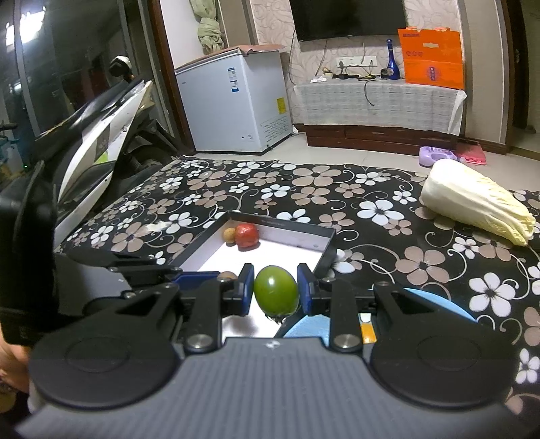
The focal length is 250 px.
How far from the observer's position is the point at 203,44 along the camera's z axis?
6.782 ft

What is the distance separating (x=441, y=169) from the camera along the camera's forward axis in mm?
302

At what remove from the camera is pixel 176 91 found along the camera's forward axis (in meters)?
2.017

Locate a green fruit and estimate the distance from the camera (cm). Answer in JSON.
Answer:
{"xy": [275, 294], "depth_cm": 12.4}

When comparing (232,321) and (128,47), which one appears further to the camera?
(128,47)

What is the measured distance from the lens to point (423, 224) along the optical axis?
1.074ft

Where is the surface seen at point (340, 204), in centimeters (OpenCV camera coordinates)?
(11.2, -0.6, 41.4)

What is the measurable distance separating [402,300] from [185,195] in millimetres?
541

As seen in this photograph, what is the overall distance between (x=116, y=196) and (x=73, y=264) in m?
1.120

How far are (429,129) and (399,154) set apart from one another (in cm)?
28.8

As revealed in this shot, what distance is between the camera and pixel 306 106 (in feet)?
5.758

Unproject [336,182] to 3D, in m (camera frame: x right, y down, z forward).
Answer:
(0.122, -0.049, 0.478)

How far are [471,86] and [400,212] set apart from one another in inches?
70.94

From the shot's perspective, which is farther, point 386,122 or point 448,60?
point 386,122

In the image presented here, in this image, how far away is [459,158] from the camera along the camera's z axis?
128.7cm

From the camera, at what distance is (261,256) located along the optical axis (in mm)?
336

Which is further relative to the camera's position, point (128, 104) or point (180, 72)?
point (180, 72)

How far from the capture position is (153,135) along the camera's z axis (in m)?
1.288
